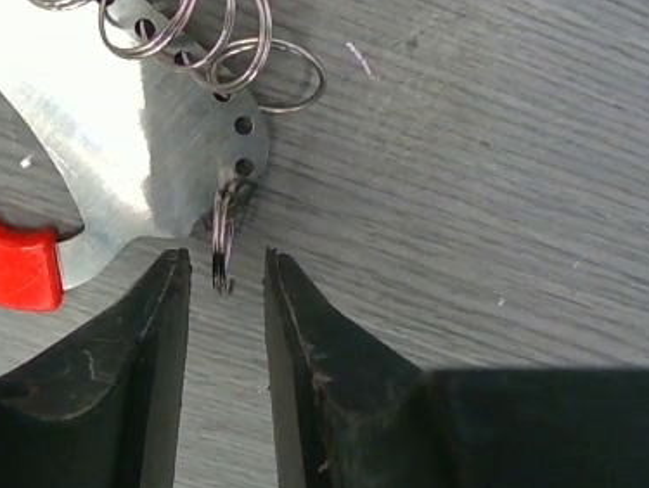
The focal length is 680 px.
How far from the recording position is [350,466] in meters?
0.052

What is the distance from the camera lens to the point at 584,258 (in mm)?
168

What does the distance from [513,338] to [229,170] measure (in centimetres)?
8.3

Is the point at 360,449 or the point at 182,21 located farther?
the point at 182,21

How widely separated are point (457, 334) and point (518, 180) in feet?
0.141

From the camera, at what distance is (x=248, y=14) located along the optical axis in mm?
133

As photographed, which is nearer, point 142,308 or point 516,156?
point 142,308

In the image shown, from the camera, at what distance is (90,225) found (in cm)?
15.3

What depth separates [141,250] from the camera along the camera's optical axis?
0.158 metres

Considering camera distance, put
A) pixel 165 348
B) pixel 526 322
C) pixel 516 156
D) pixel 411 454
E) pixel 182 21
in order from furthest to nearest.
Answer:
pixel 526 322 > pixel 516 156 > pixel 182 21 > pixel 165 348 > pixel 411 454

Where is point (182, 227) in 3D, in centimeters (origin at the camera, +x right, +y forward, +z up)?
(-3.3, 15.5, 0.4)

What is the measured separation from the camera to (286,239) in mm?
159

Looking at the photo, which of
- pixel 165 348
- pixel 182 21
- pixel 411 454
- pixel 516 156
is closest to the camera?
pixel 411 454

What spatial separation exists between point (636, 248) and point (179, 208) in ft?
0.348

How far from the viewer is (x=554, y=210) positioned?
6.34 inches

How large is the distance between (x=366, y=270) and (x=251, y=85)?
5.3 centimetres

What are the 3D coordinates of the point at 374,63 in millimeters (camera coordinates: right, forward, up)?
(10, 140, 37)

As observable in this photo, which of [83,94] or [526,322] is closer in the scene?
[83,94]

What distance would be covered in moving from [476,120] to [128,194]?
7.8cm

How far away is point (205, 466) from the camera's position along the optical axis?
0.194 meters

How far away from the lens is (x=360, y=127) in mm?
147

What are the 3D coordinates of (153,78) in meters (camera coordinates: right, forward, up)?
(-0.036, 0.137, 0.035)

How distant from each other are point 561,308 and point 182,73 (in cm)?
10.7
